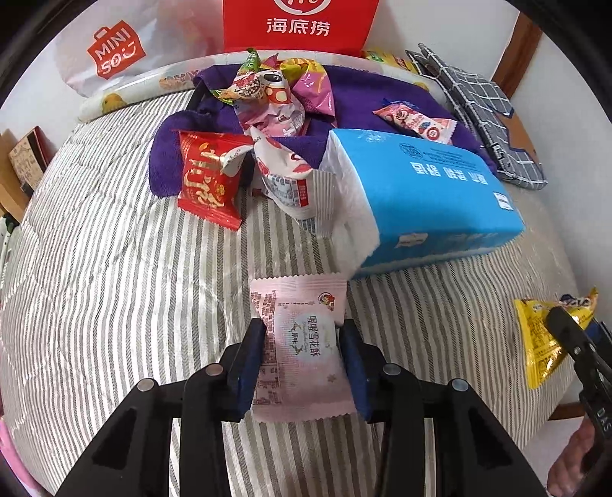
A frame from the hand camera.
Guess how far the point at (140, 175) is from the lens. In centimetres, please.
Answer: Depth: 17.0 cm.
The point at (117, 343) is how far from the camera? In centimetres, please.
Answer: Its depth is about 11.1 cm.
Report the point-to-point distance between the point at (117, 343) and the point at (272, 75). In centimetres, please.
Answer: Roughly 22.7 cm.
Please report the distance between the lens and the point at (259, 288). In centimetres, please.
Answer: That's 12.7 cm.
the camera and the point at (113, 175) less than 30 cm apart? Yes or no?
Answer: Yes
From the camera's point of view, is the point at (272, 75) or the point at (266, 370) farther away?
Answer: The point at (272, 75) is further away.
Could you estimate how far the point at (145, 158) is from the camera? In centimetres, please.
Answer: Roughly 18.0 cm.
